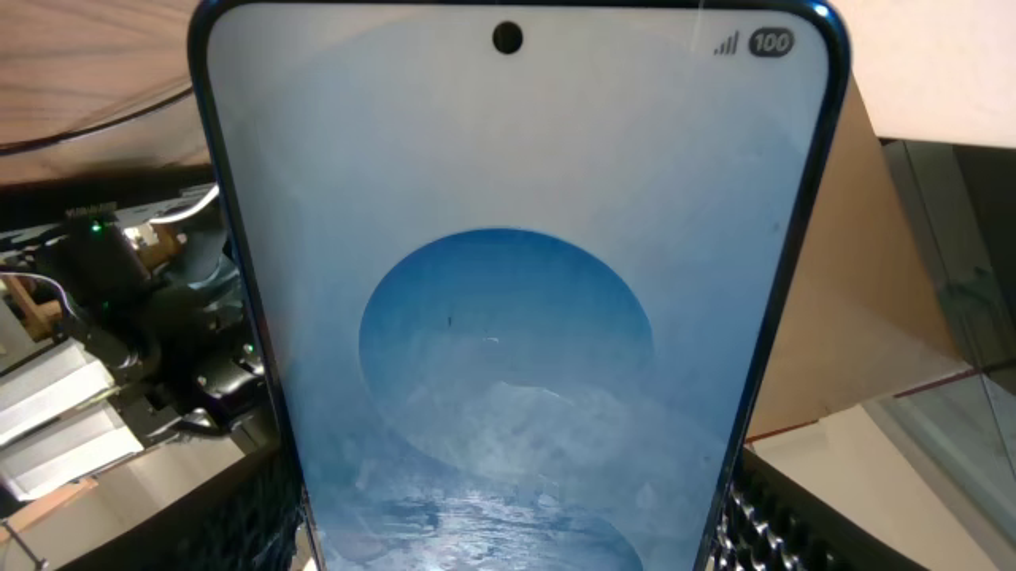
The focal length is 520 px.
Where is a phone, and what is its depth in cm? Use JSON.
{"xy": [519, 172], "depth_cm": 6.6}
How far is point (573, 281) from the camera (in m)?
0.072
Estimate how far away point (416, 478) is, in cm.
8.7
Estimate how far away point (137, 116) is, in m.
0.350
